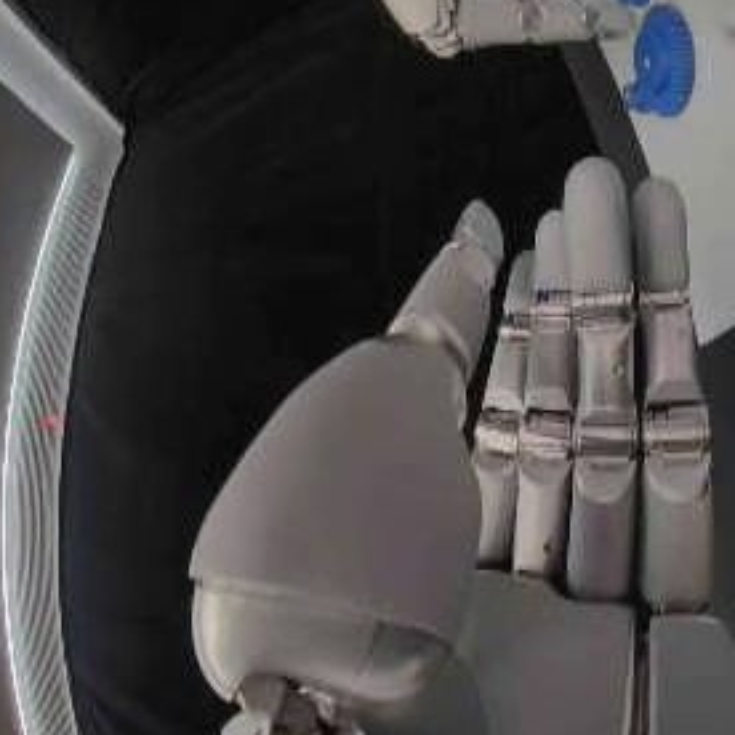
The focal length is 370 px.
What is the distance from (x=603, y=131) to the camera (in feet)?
1.01

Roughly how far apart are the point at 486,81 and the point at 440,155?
0.589ft

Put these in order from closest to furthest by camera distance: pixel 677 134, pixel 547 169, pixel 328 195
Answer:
pixel 677 134 → pixel 547 169 → pixel 328 195

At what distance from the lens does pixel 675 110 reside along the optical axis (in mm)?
146

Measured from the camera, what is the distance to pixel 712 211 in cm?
14.5

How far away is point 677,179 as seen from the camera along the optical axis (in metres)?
0.18

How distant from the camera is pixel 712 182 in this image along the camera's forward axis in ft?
0.45

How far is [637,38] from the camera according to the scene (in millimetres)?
157

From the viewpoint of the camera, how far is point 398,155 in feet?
2.35

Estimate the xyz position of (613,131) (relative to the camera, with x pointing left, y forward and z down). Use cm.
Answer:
(-24.3, 28.0, -19.7)

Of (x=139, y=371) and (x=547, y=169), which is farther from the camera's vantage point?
(x=139, y=371)

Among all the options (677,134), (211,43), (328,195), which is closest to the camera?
(677,134)

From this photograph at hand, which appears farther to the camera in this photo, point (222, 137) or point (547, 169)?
point (222, 137)

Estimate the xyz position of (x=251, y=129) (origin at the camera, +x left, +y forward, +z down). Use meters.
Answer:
(0.355, 0.956, -0.546)

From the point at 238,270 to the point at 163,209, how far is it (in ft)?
1.70

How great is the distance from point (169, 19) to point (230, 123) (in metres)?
0.55

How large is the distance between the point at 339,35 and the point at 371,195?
49.2cm

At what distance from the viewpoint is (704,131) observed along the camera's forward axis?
133 millimetres

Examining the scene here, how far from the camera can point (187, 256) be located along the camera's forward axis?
0.99 meters

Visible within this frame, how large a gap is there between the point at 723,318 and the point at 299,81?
106.3 cm

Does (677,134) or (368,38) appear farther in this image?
(368,38)

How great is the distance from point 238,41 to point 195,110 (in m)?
0.25

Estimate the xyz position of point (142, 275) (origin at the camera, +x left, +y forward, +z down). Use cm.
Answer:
(76.7, 110.5, -23.9)
